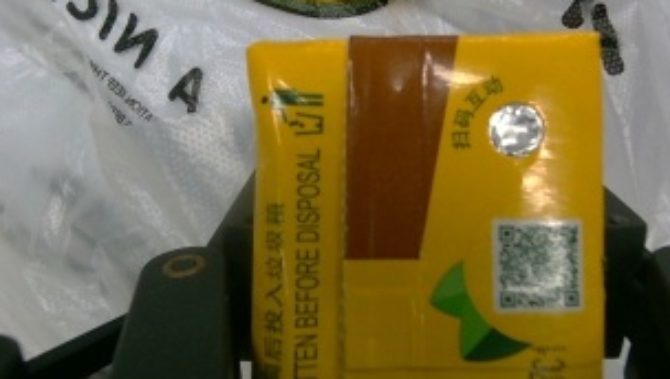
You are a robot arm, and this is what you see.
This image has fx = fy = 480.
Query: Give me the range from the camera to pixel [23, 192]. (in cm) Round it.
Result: 17
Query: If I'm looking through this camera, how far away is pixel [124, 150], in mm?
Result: 168
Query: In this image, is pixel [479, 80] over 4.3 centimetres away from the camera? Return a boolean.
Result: True
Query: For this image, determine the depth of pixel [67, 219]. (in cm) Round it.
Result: 17
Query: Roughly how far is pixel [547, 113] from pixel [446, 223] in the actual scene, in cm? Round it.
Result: 2
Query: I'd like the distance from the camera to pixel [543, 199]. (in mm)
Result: 62
